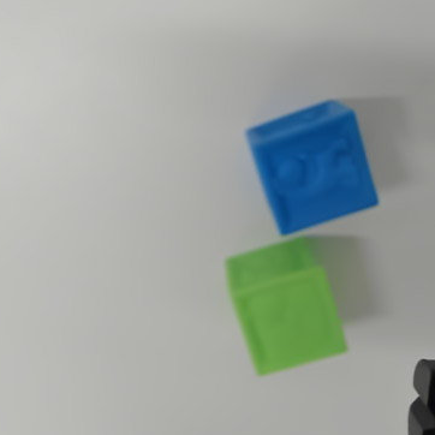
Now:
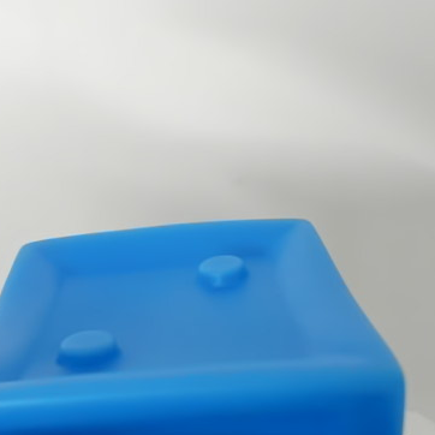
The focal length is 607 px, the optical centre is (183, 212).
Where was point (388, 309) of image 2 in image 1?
[433, 201]
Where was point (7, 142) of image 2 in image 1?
[194, 166]
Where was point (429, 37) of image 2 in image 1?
[411, 44]
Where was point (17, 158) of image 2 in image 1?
[201, 173]
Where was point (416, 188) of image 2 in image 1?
[428, 127]
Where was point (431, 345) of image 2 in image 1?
out of view
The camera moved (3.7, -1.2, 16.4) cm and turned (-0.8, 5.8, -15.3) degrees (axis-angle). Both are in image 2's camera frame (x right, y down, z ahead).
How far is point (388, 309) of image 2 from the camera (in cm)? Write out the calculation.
Same point in image 1: (433, 201)
Lens distortion: small
Without the rotation = (433, 201) rotated by (0.8, -5.8, 15.3) degrees = (360, 249)
Shift in y = 249 - 309 = -60 px
Pixels from centre = 249 - 212 = 37 px
Depth = (focal length * move down - pixels from centre * move ahead) / shift = (607 * (-1.2) - 37 * 16.4) / (-60) = (-728.4 - 606.8) / (-60) = -1335.2 / (-60) = 22.3 cm
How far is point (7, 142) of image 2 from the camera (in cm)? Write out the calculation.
Same point in image 1: (194, 166)
Lens distortion: small
Without the rotation = (194, 166) rotated by (0.8, -5.8, 15.3) degrees = (146, 154)
Shift in x = 146 - 7 = 139 px
Pixels from centre = 146 - 183 = -37 px
Depth = (focal length * move right - pixels from centre * move ahead) / shift = (607 * 3.7 - (-37) * 16.4) / 139 = (2245.9 - (-606.8)) / 139 = 2852.7 / 139 = 20.5 cm
